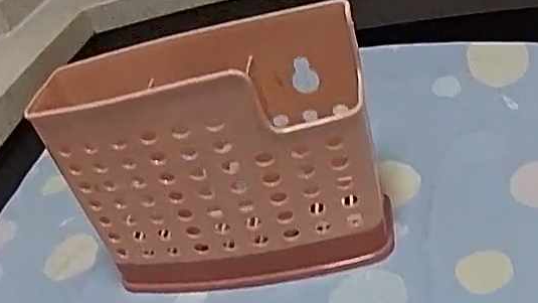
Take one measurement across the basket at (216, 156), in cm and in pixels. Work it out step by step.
Actual size ≈ 15.7 cm
Edge pixels: (182, 34), (232, 286)
Size in pixels = √((232 − 182)² + (286 − 34)²) = 257 px
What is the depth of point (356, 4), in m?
0.739
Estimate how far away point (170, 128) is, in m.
0.314
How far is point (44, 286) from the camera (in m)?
0.429
